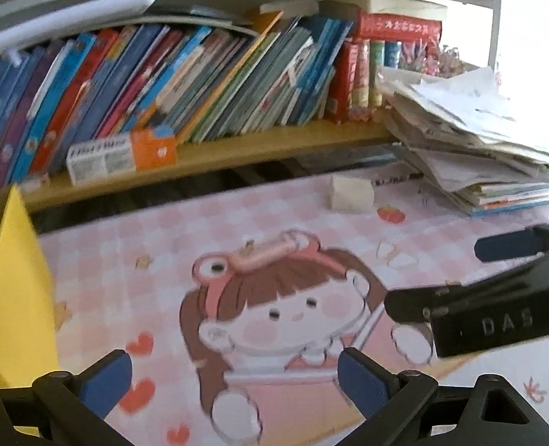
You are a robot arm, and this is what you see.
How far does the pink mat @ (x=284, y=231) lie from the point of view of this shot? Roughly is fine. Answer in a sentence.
I'd estimate 420mm.

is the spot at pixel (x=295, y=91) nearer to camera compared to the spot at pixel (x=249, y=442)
No

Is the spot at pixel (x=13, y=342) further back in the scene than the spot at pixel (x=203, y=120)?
No

